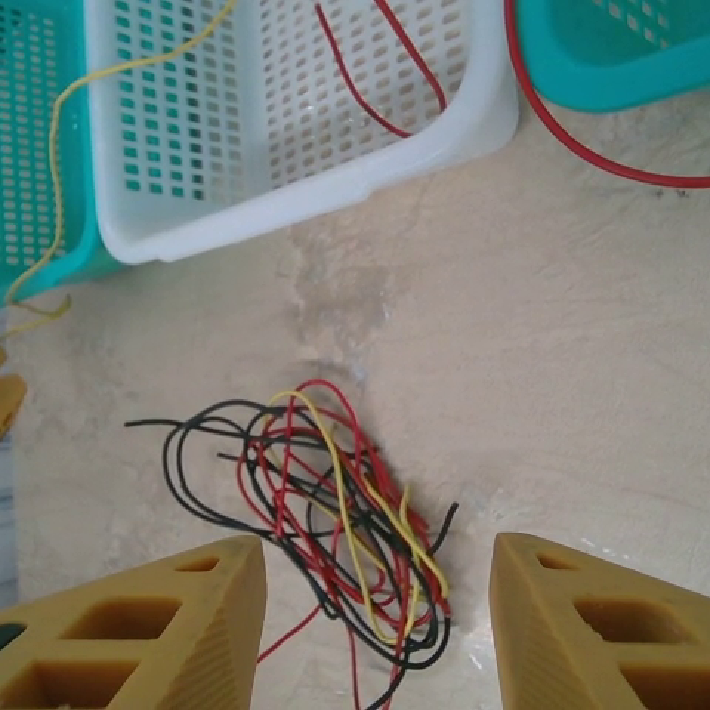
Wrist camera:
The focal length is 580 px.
the white basket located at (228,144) depth estimate (cm) = 39.7
alignment offset from the tool axis to the white basket (cm; use signs: + is right and up) = -10.5, 2.0
